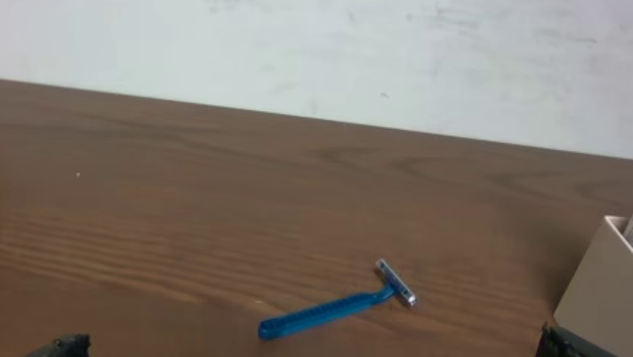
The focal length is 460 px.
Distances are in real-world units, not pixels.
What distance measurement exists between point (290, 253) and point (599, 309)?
219 millimetres

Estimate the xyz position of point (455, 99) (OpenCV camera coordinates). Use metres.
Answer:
(0.175, -0.099, 0.591)

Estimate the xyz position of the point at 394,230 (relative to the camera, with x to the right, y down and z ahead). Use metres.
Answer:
(0.070, 0.047, 0.421)

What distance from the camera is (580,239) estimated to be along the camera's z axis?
0.435 meters

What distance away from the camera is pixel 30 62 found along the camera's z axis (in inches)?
24.81

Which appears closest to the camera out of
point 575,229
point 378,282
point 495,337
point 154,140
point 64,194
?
point 495,337

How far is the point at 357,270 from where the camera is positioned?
1.210 feet

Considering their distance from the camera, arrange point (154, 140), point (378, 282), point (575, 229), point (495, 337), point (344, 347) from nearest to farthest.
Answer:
point (344, 347)
point (495, 337)
point (378, 282)
point (575, 229)
point (154, 140)

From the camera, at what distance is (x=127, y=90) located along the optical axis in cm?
63.6

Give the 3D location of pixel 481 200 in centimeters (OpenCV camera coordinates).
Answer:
(16.9, 2.3, 48.1)

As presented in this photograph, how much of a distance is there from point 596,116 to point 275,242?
446 mm

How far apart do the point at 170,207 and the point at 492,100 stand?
41.0 cm

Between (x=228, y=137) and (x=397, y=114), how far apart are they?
0.719 ft

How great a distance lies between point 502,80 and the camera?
573mm

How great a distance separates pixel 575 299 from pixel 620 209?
23.2cm

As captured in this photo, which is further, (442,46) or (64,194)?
(442,46)

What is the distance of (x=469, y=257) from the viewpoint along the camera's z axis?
0.396 metres

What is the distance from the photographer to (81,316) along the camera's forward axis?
0.990 feet

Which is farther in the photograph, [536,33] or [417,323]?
[536,33]

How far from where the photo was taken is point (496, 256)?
401 mm

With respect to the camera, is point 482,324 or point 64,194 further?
point 64,194

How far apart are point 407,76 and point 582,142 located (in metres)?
0.242

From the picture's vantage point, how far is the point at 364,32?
0.563m
